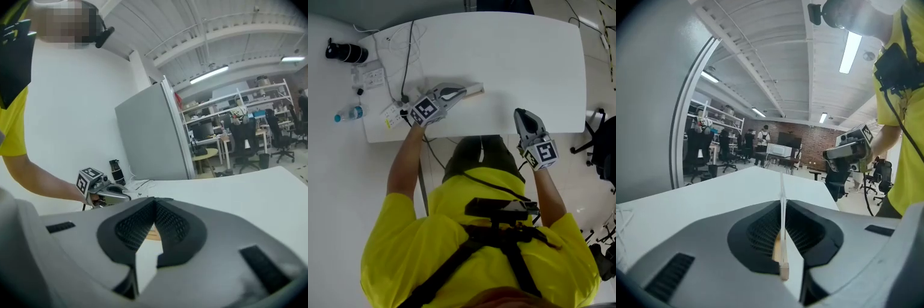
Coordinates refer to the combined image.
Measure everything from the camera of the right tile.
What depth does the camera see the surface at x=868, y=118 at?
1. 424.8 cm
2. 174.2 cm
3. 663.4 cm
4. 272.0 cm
4
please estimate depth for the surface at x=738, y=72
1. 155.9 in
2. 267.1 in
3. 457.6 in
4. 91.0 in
4
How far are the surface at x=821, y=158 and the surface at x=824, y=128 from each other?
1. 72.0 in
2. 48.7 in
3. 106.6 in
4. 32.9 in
1
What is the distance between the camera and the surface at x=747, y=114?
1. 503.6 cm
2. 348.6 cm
1
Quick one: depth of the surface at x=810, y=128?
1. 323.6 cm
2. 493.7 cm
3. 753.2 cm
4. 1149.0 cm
2
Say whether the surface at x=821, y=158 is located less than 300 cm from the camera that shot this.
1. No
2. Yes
1
